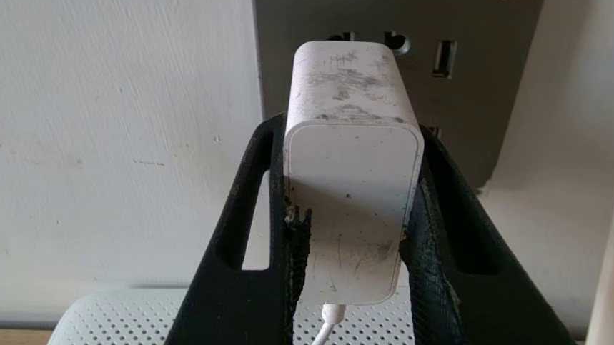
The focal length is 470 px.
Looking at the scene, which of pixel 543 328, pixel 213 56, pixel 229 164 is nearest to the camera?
pixel 543 328

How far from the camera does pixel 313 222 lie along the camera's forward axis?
108 mm

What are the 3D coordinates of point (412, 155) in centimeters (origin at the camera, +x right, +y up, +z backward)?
(2.2, 0.4, -9.8)

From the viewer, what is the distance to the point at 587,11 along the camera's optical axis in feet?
0.509

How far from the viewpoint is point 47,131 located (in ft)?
0.609

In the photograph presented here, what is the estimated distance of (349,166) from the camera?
9.9 cm

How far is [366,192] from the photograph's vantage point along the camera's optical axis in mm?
103

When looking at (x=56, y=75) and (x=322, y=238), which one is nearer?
(x=322, y=238)

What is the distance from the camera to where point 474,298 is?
76 millimetres

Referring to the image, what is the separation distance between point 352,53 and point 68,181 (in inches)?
5.61

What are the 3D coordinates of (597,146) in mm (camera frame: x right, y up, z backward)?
(117, 10, -188)

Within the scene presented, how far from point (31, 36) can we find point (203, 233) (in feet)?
0.350

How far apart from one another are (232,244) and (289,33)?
81 millimetres

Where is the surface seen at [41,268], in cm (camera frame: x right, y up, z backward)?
(-13.2, -4.8, -23.2)

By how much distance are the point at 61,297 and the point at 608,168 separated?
0.268m

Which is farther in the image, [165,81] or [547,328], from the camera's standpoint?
[165,81]

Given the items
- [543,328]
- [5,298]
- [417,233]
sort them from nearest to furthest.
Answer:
[543,328], [417,233], [5,298]

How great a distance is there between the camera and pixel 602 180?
0.197 meters

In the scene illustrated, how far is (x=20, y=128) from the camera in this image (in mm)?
185

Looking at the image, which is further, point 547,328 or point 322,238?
point 322,238

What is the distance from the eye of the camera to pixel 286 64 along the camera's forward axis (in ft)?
0.495

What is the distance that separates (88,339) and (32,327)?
71mm

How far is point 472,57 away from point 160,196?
0.138 meters
